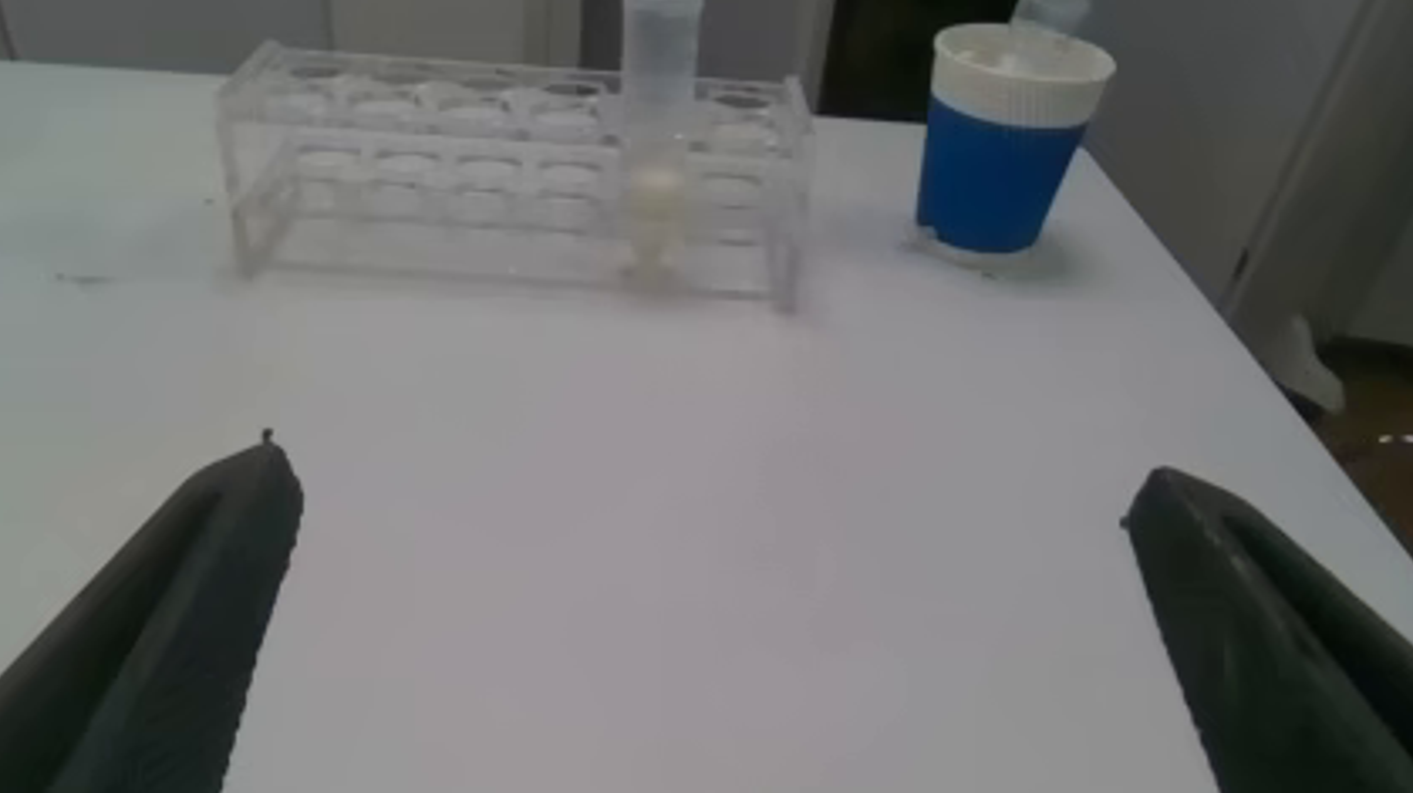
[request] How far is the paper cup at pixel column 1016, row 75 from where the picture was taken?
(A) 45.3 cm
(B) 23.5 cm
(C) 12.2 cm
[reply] A
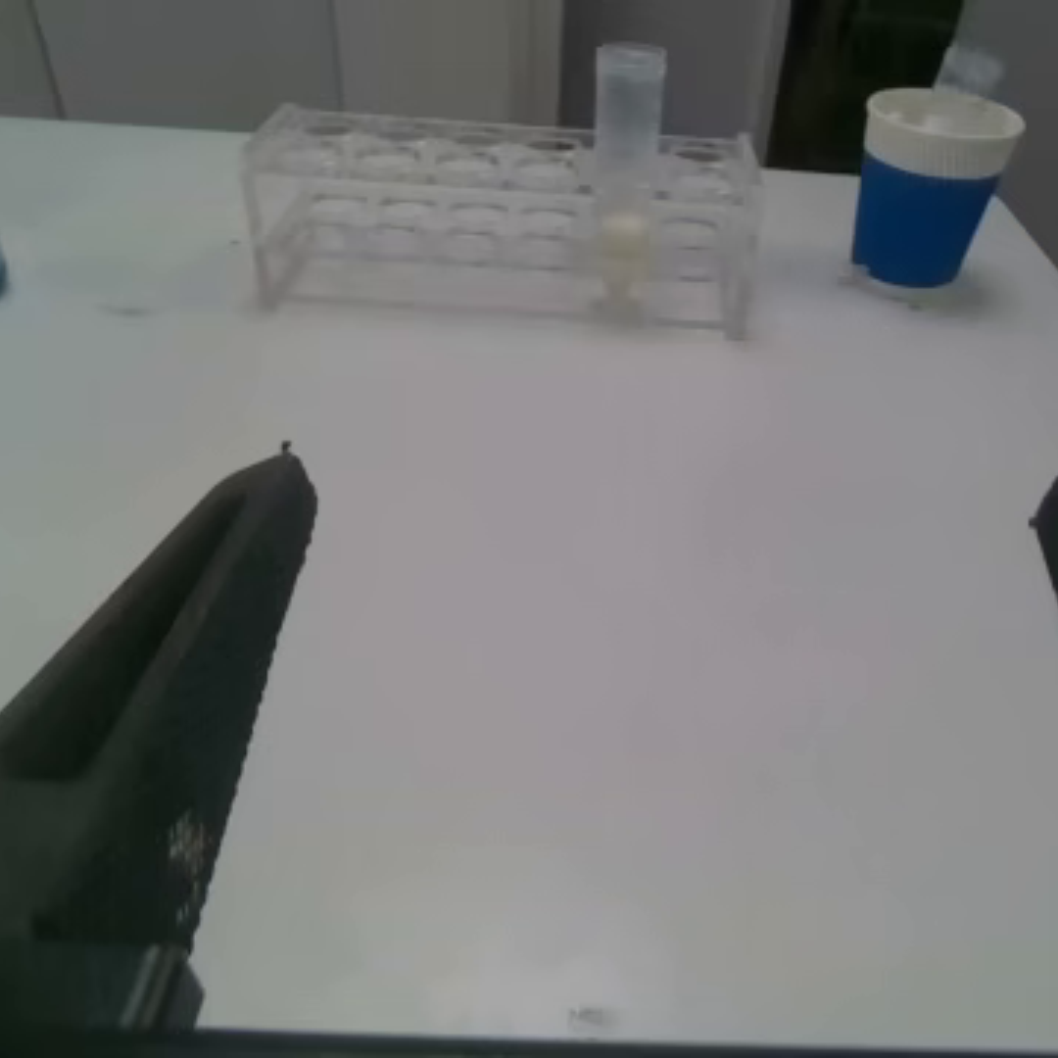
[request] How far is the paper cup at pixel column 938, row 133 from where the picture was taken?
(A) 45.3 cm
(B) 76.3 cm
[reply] A
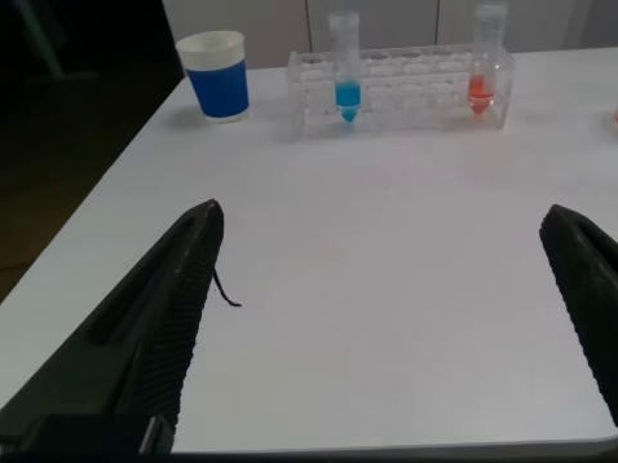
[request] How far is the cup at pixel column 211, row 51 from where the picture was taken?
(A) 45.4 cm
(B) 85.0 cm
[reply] A
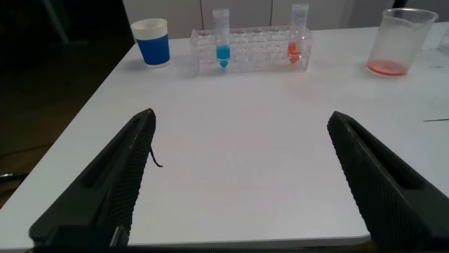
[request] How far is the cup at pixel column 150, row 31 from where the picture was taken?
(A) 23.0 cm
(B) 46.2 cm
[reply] B
